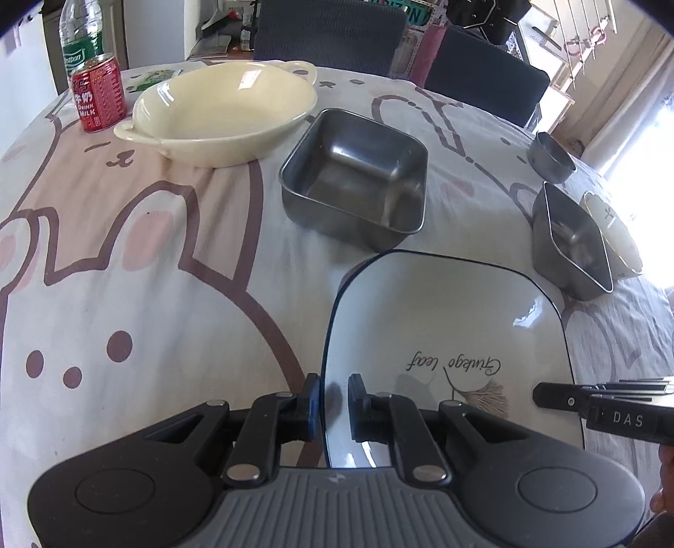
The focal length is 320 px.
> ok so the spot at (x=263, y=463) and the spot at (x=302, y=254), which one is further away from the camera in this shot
spot at (x=302, y=254)
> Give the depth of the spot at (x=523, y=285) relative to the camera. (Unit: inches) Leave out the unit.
8.1
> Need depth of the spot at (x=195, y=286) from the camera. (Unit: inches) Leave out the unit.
8.1
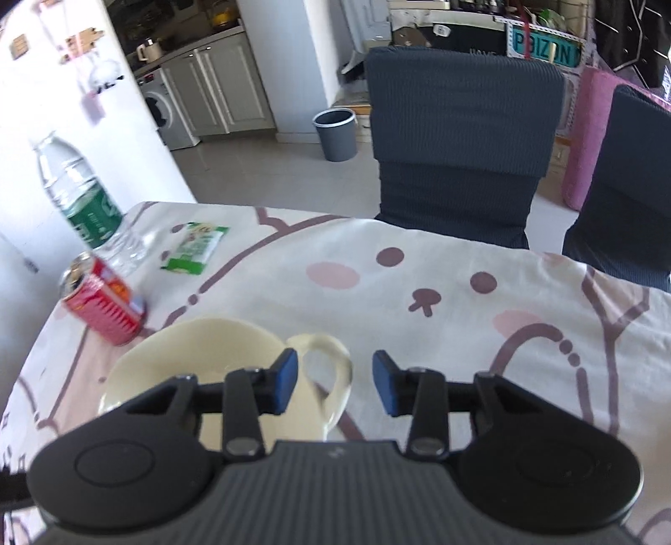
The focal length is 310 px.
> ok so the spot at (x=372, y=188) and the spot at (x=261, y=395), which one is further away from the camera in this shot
spot at (x=372, y=188)
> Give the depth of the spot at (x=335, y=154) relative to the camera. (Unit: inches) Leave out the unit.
68.3
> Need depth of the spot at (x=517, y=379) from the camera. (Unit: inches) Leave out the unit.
7.9
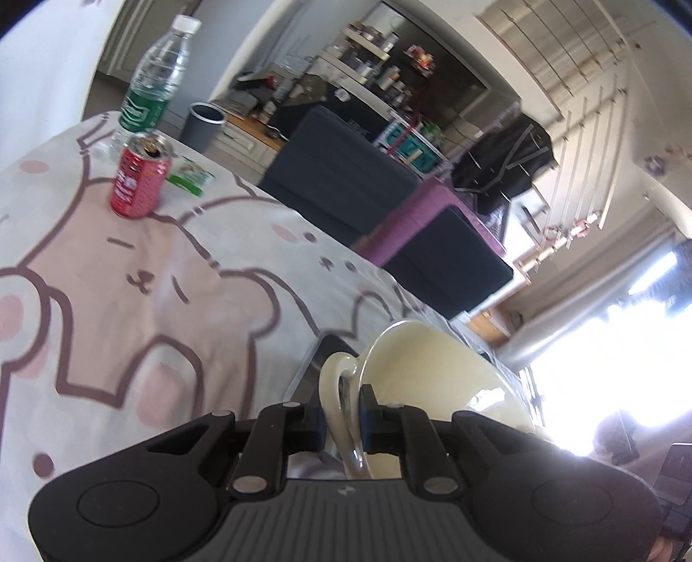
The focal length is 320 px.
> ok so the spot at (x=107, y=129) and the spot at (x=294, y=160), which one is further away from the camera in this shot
spot at (x=294, y=160)
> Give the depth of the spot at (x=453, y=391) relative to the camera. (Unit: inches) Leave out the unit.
8.2
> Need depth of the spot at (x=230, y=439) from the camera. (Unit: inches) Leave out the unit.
3.4
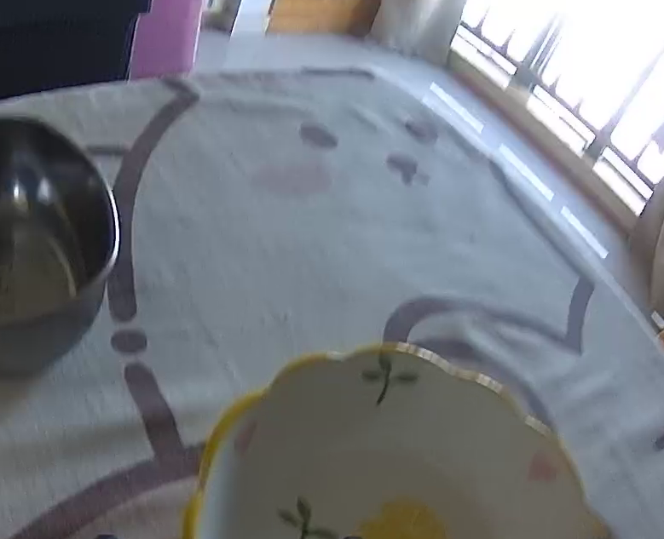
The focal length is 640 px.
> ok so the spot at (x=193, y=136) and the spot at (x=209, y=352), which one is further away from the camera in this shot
spot at (x=193, y=136)
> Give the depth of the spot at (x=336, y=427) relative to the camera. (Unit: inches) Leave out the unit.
7.6
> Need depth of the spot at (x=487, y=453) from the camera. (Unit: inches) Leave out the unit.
8.1
